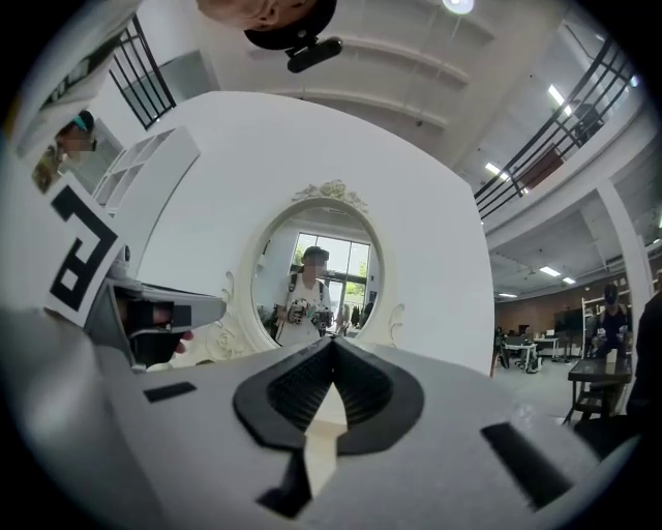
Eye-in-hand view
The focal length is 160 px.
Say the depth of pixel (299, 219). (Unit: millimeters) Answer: 605 millimeters
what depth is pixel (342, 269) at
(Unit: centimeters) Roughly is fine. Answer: 56 centimeters
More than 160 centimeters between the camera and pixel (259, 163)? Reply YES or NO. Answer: NO
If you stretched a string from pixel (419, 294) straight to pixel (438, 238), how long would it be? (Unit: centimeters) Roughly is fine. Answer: 29 centimeters
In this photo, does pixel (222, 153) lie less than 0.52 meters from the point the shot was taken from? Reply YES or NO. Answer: NO
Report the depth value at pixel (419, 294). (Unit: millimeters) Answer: 527 millimeters
